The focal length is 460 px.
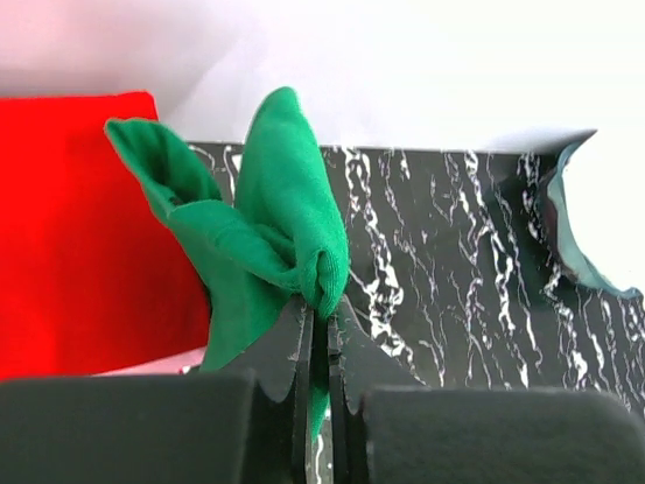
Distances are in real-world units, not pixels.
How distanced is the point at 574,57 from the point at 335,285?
0.492 meters

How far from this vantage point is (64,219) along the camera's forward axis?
31.1 cm

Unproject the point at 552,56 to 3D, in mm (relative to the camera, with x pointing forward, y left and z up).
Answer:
(469, -241, 194)

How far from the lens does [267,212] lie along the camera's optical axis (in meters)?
0.160

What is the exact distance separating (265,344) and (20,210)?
0.282 m

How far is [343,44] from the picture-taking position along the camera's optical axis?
38.6 centimetres

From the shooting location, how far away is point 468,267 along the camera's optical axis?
644 millimetres

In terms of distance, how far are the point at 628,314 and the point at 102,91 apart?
85.9 cm

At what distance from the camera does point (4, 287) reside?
0.953 feet

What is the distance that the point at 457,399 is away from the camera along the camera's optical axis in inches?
1.62

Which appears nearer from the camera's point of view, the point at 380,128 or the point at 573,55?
the point at 573,55

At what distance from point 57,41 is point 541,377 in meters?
0.690

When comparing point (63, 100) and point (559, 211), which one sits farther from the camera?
point (559, 211)

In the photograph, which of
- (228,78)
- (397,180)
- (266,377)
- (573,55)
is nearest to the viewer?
(266,377)

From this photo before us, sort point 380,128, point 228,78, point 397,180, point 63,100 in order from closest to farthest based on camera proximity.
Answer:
1. point 63,100
2. point 228,78
3. point 380,128
4. point 397,180

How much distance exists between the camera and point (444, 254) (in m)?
0.632

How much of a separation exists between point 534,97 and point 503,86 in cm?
7.3

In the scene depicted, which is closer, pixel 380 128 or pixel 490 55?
pixel 490 55

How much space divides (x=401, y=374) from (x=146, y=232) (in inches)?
11.43

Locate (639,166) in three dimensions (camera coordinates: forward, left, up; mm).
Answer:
(748, -532, 127)

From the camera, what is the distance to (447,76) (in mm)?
470

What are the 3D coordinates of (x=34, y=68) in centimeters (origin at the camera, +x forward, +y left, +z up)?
(34.2, 21.7, 13.1)

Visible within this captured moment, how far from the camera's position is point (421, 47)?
16.18 inches
